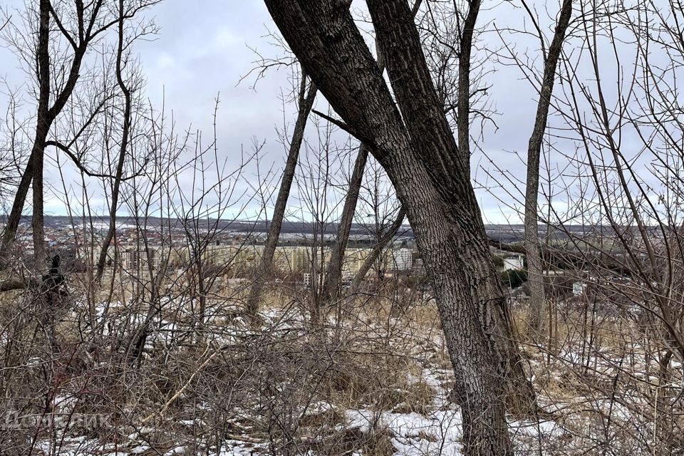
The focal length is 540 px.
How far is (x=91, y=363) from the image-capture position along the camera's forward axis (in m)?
3.97

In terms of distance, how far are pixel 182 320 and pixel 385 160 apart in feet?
7.79

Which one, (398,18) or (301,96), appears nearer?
(398,18)

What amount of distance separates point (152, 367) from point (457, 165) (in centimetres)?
256

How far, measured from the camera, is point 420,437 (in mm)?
4066

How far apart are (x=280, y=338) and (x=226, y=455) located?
4.14 ft

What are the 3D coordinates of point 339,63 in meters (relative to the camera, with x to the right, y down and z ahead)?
(-0.02, -1.09, 3.60)

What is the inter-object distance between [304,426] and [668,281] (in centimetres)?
266

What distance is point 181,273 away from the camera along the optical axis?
16.2ft

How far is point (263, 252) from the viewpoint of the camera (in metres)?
7.35

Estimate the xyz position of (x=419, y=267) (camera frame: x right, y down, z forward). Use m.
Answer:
(1.22, 0.62, 8.54)

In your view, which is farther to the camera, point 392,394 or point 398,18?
point 392,394

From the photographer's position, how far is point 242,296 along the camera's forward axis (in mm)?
5957

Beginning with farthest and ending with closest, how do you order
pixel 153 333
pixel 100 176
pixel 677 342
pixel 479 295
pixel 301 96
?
1. pixel 301 96
2. pixel 100 176
3. pixel 153 333
4. pixel 479 295
5. pixel 677 342

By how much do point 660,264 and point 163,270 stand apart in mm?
4088

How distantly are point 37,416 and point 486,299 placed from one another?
2.80m

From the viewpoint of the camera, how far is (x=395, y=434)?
4.09 meters

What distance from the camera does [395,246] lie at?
9.16m

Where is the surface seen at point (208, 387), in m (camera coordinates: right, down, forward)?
(-0.84, 1.00, 3.39)

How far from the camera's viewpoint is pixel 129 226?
17.1ft

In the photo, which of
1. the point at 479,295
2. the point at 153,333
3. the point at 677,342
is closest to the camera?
the point at 677,342

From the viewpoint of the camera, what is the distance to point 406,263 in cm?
877

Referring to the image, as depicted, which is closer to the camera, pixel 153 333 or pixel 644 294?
pixel 644 294
